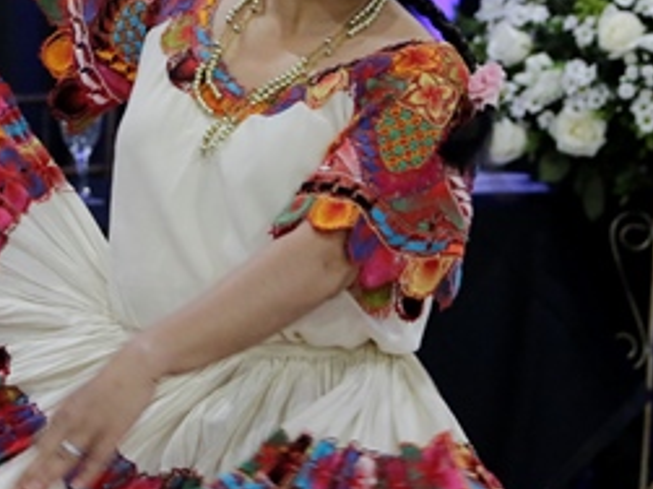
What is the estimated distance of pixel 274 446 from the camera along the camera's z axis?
2524 millimetres

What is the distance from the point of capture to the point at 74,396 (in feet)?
7.39

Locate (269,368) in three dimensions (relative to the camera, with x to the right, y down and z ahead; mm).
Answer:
(-62, 134, 2585)

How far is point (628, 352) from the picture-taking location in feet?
15.1

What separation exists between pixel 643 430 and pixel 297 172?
2395 millimetres

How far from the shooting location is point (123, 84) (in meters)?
2.86

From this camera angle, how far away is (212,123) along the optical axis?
258 centimetres

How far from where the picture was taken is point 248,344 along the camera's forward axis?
235cm

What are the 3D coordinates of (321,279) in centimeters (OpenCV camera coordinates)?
(-1, 4, 238)

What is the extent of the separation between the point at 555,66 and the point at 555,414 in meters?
0.66

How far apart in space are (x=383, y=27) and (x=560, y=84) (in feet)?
6.02

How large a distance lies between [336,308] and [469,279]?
6.34 feet

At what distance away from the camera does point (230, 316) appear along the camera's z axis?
7.64 ft

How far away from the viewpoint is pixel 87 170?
4678 mm

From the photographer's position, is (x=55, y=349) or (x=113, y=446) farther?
(x=55, y=349)

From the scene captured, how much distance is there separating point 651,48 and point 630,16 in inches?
2.7

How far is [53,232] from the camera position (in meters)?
2.75

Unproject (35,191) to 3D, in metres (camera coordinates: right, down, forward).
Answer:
(-0.34, -0.06, 2.77)

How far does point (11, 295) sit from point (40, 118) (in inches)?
107
